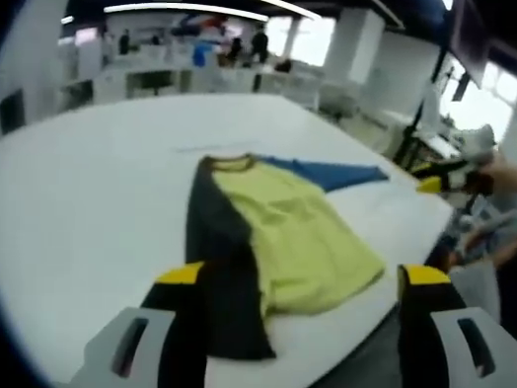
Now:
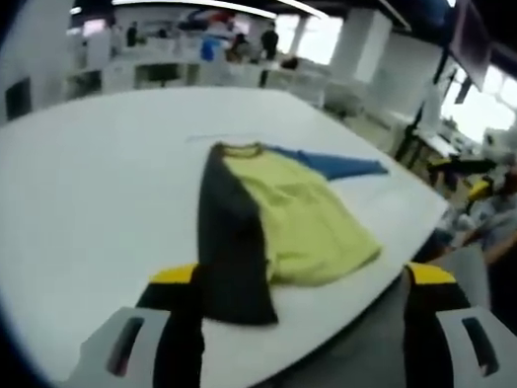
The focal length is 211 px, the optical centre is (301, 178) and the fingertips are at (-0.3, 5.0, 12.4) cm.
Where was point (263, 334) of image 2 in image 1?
[261, 368]
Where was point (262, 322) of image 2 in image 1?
[259, 357]
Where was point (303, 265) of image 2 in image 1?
[300, 292]
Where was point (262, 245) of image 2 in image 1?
[255, 273]
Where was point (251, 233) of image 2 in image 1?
[242, 259]
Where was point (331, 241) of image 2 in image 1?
[328, 261]
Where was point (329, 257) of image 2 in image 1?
[327, 280]
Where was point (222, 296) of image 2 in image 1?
[215, 329]
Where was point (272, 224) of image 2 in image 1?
[265, 247]
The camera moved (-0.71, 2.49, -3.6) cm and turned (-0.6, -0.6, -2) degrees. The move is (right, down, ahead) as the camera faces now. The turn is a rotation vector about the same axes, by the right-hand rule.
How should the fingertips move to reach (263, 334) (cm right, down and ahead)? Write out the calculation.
Same point in image 1: (261, 368)
Lens distortion: too large to triangulate
Estimated depth ≈ 20.8 cm
Right of the camera ≈ -4.7 cm
Down from the camera ≈ 19.6 cm
Offset = (right, down, depth) − fingertips = (-4.7, 19.6, 20.8) − (-0.3, 5.0, 12.4) = (-4.4, 14.6, 8.4) cm
If I closed now, would that point be between the fingertips? no
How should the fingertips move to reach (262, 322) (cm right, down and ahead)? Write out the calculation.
Same point in image 1: (259, 357)
Lens distortion: too large to triangulate
Estimated depth ≈ 21.6 cm
Right of the camera ≈ -4.9 cm
Down from the camera ≈ 18.1 cm
Offset = (right, down, depth) − fingertips = (-4.9, 18.1, 21.6) − (-0.3, 5.0, 12.4) = (-4.6, 13.1, 9.2) cm
If I closed now, would that point be between the fingertips? no
